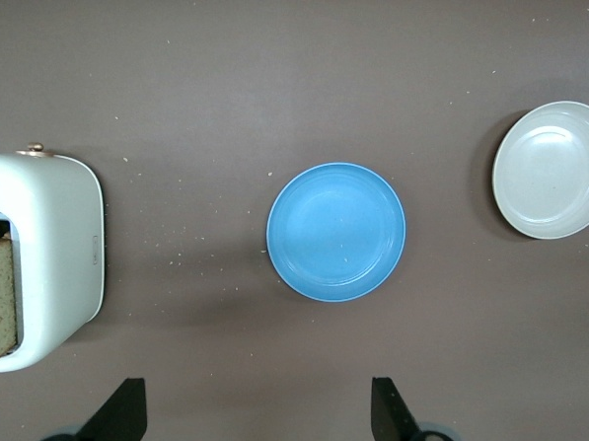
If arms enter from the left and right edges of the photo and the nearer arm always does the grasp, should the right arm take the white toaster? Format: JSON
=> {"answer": "no"}
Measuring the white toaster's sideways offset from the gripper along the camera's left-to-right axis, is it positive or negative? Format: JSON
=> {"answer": "negative"}
